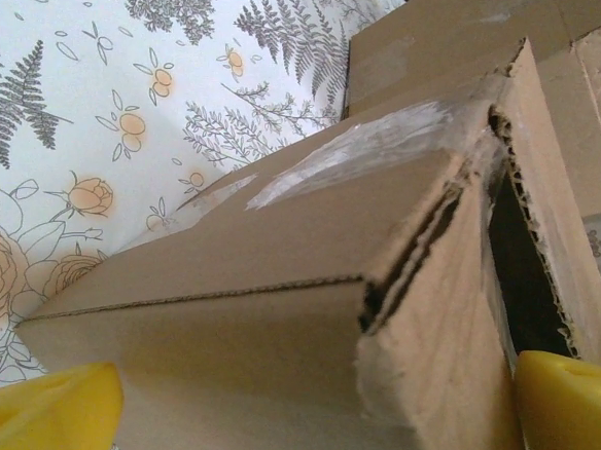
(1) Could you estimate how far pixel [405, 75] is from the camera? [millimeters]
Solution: 310 millimeters
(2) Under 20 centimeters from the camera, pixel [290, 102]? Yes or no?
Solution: no
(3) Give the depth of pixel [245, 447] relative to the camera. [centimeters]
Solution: 8.6 centimeters
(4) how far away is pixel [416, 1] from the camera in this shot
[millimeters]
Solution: 335 millimeters
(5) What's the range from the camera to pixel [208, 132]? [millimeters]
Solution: 239 millimeters
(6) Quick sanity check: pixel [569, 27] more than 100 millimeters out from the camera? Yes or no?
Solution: yes
